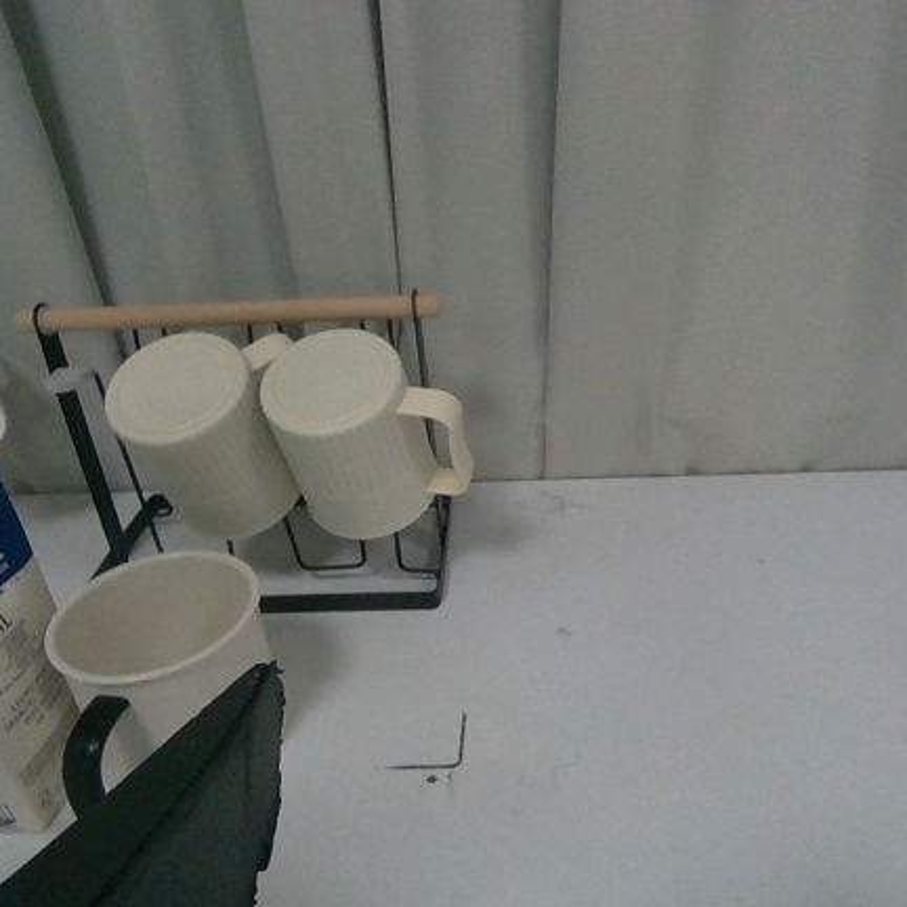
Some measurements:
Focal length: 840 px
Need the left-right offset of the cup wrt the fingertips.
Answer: Maybe 197 mm left.
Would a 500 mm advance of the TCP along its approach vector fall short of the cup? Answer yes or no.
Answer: no
